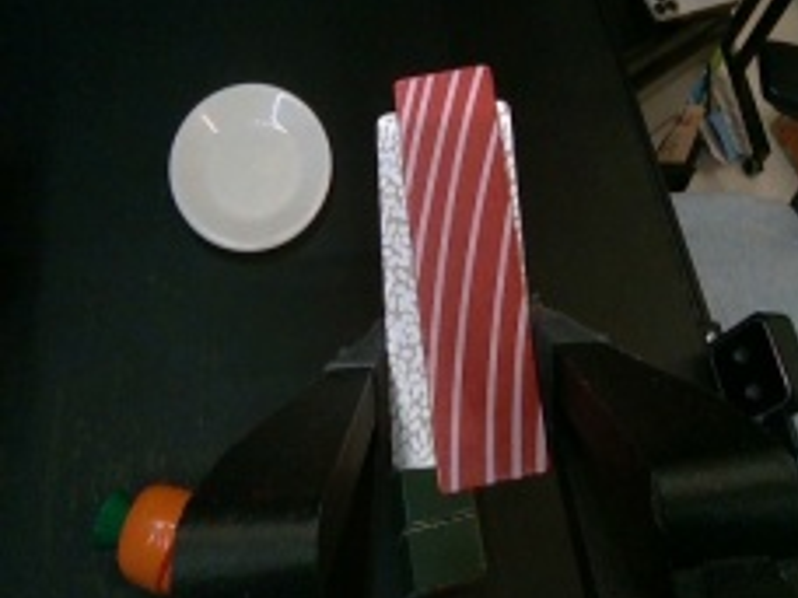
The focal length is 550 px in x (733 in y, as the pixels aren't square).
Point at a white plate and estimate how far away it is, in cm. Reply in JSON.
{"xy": [250, 166], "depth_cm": 36.5}
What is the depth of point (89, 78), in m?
0.37
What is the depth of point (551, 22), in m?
0.49
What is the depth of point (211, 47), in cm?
40.2
